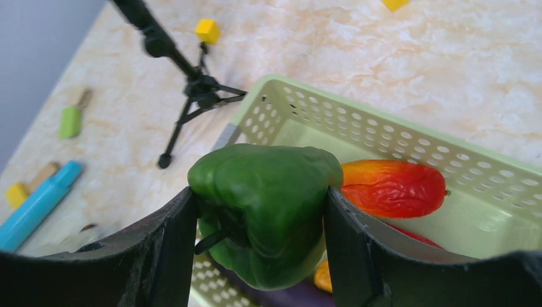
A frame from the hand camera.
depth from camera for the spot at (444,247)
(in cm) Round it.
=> about 26 cm
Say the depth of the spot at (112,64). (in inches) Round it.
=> about 19 in
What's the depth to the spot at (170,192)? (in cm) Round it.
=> about 36 cm
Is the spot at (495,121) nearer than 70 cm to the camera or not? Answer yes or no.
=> yes
